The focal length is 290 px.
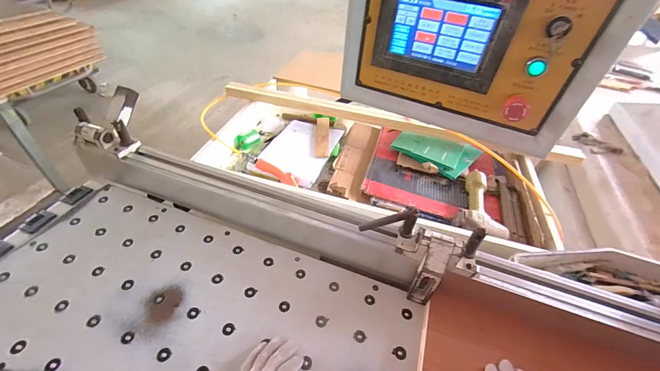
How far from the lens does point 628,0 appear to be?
0.36m

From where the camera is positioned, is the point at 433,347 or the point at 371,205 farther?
the point at 371,205

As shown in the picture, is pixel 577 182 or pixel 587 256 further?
pixel 577 182

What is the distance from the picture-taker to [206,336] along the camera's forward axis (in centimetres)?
52.9

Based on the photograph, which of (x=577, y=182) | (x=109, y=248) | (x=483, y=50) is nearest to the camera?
(x=483, y=50)

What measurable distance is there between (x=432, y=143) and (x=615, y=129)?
2.676 feet

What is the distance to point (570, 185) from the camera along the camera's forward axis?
1063mm

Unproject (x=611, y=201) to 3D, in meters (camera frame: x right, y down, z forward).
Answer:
(0.883, 0.050, 0.920)

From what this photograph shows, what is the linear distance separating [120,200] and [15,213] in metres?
1.40

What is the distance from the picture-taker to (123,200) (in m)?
0.73

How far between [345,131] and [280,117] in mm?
297

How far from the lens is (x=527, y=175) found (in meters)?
0.93

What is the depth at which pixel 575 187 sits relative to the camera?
1035 millimetres

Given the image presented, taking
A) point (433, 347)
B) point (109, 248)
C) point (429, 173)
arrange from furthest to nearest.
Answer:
point (429, 173)
point (109, 248)
point (433, 347)

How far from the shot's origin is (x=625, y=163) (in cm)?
107.6

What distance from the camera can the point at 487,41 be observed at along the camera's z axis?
45.2 cm

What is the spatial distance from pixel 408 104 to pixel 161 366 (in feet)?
2.11

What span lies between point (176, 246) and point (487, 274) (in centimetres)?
64.9

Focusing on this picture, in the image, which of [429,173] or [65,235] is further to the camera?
[429,173]

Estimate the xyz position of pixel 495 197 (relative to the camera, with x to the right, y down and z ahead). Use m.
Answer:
(0.511, 0.038, 0.905)

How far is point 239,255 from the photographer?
650 mm

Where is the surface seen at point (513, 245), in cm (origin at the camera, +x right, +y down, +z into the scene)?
(43.5, 14.2, 69.7)

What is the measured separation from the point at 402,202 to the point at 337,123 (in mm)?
439
